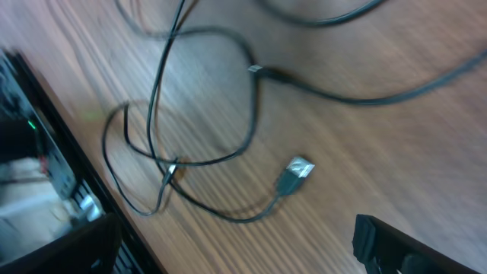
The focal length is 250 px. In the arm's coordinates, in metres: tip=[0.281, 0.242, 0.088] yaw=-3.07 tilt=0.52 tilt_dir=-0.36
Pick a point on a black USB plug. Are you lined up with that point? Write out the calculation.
Black USB plug: at (294, 174)
Spot straight below the gripper: (304, 158)
Error right in the image ≈ -0.006 m
Error up in the image ≈ -0.013 m
Image right, in the arm's axes = (cos(yaw), sin(yaw)) = (cos(-3.07), sin(-3.07)) = (-0.997, -0.072)
Image up, in the arm's axes = (-sin(yaw), cos(yaw)) = (0.072, -0.997)
Move = error right × image right + error up × image up = -0.006 × (-0.997, -0.072) + (-0.013) × (0.072, -0.997) = (0.005, 0.013) m
New position = tip + move = (0.281, 0.242) + (0.005, 0.013) = (0.286, 0.255) m
Distance to move = √(0.005² + 0.013²) = 0.014 m
Lined up (within 0.02 m)? 0.014 < 0.02, so yes
